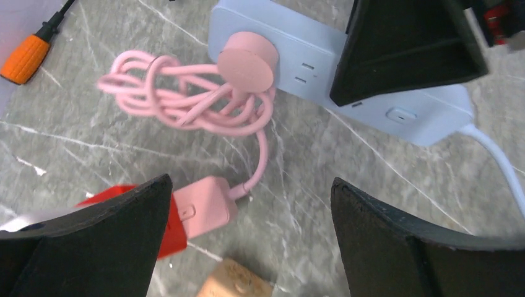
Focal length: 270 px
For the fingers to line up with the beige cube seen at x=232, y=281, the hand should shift 1.8 cm left.
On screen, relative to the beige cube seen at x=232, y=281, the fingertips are higher.
